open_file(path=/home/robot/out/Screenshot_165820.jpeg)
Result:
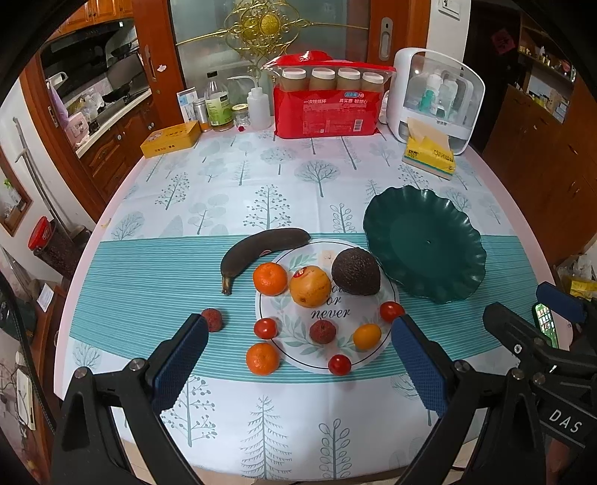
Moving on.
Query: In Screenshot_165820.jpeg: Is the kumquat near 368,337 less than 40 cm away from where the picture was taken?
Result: yes
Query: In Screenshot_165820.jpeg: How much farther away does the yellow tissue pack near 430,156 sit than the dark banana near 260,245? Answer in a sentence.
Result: The yellow tissue pack near 430,156 is farther by 11.2 cm.
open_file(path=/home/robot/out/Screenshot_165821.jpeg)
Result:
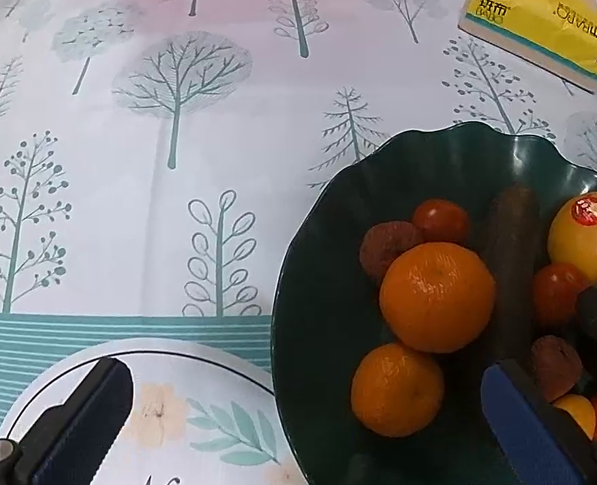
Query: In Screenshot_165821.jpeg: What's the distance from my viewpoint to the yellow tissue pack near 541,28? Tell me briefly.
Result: Around 25.8 cm.
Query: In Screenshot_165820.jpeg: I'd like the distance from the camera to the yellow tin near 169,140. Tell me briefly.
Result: About 53.3 cm from the camera.
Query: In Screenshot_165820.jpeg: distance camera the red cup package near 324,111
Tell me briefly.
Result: Around 48.1 cm.
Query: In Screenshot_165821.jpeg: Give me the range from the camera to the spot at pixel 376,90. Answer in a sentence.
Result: The camera is 26.4 cm from the spot at pixel 376,90.
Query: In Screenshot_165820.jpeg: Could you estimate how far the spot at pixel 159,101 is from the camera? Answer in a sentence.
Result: It's 57.1 cm away.
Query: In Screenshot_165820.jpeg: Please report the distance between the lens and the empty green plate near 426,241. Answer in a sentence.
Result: It's 35.1 cm away.
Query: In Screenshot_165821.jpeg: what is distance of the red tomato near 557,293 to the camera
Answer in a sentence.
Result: The depth is 16.9 cm.
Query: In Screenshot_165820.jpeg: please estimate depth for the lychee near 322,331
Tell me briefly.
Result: 25.9 cm.
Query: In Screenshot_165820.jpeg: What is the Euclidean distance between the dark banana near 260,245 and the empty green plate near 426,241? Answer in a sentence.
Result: It comes to 27.6 cm.
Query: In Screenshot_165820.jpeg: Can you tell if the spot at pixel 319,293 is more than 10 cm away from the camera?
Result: yes
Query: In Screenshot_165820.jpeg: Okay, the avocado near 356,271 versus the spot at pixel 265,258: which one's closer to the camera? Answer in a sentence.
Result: It's the avocado near 356,271.
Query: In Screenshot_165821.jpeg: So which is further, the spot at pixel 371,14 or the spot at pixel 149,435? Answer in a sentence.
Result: The spot at pixel 371,14 lies farther out.
